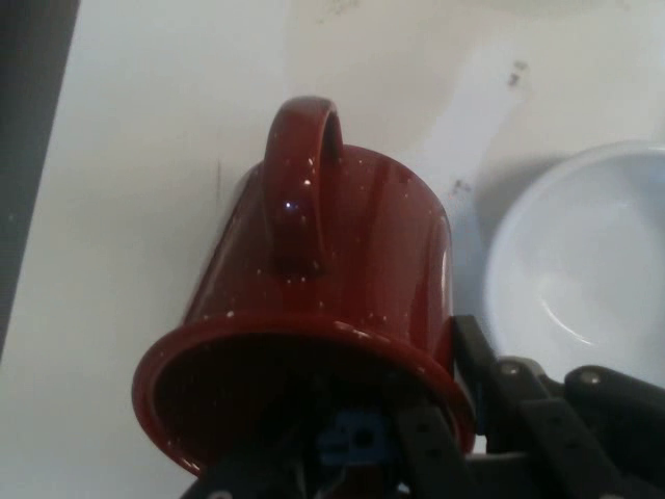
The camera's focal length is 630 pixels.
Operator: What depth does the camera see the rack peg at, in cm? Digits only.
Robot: Not visible
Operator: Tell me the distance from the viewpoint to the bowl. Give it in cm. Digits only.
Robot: 36.4
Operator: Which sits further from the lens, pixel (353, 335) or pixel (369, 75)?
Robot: pixel (369, 75)
